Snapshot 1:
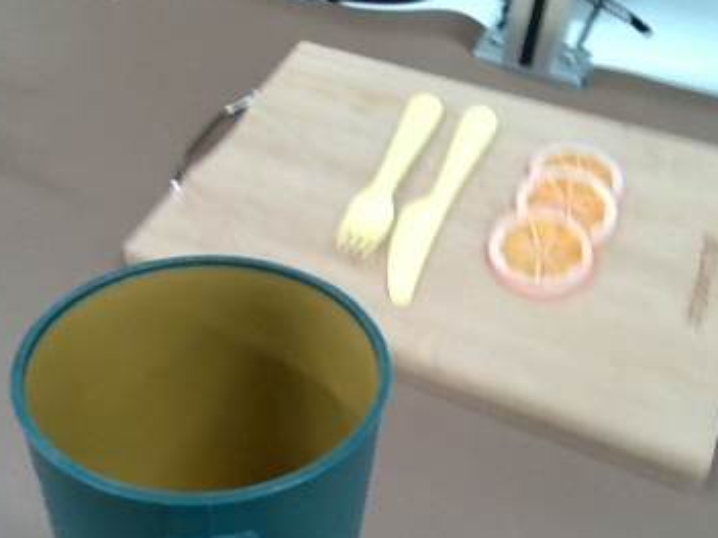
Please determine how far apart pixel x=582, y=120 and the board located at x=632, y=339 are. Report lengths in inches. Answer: approximately 7.1 inches
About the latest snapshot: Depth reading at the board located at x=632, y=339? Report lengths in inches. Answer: approximately 16.7 inches
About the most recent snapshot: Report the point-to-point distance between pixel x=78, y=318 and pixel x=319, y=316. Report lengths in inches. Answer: approximately 2.3 inches
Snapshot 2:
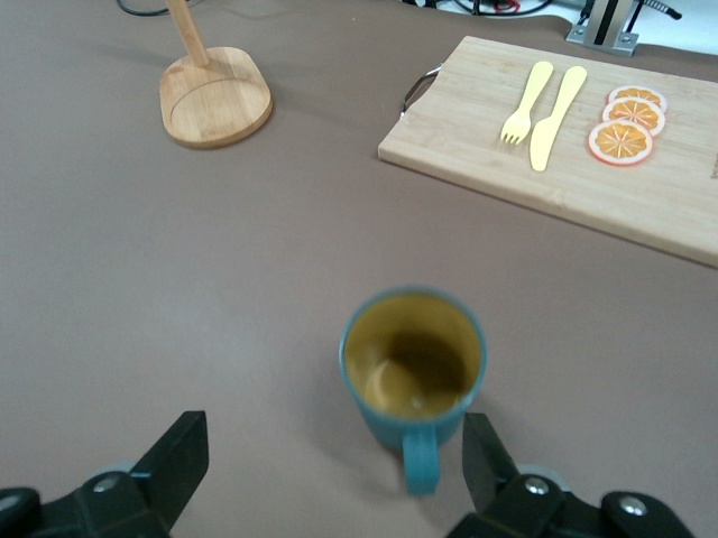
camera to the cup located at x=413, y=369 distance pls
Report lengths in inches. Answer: approximately 13.1 inches
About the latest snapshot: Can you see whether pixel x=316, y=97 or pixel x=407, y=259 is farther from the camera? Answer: pixel x=316, y=97
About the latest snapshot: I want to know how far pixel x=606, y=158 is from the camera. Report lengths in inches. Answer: approximately 16.2 inches
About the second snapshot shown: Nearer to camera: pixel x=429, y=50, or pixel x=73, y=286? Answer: pixel x=73, y=286
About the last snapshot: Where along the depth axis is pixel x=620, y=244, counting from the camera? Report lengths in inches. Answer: approximately 15.0 inches
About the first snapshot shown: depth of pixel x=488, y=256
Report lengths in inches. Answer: approximately 18.0 inches
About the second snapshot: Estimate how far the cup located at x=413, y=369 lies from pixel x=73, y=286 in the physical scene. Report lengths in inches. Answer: approximately 13.2 inches
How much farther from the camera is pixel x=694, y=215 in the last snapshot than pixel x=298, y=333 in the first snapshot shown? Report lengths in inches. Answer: 6.8 inches
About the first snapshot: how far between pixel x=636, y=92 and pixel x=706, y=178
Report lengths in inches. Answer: approximately 4.3 inches
